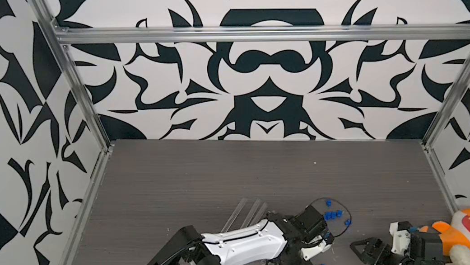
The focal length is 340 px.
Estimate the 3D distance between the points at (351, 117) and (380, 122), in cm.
11.4
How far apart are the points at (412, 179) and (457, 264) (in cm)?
38.8
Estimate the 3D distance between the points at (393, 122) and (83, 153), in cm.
107.0
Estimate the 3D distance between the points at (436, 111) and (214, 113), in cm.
77.5
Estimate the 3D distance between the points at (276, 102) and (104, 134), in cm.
63.8
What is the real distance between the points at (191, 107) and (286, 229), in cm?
66.1
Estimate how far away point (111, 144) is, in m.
1.266
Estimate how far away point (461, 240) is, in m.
0.922
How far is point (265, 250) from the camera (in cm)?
61.4
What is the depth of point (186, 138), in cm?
127.5
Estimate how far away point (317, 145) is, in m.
1.276
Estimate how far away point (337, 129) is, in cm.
125.8
